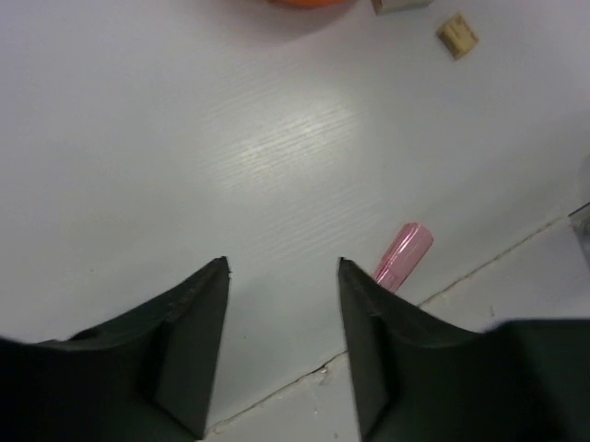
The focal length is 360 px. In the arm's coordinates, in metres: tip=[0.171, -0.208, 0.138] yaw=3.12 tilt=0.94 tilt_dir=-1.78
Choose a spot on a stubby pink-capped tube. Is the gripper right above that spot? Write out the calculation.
Stubby pink-capped tube: pixel (412, 243)
Where the gripper would land: (244, 254)
Error right in the picture ≈ 0.141 m
Error up in the picture ≈ 0.008 m
Picture right, in the arm's axes = (cos(yaw), sin(yaw)) = (cos(3.12), sin(3.12)) = (-1.000, 0.022)
Picture up, in the arm's axes = (-sin(yaw), cos(yaw)) = (-0.022, -1.000)
Move = error right · picture right + error up · picture up = 0.141 · (-1.000, 0.022) + 0.008 · (-0.022, -1.000) = (-0.141, -0.005) m
New position = tip + move = (0.171, -0.208) + (-0.141, -0.005) = (0.030, -0.213) m
Distance to move = √((-0.141)² + (-0.005)²) = 0.141 m
Lined up (within 0.02 m)? 0.141 ≥ 0.02, so no
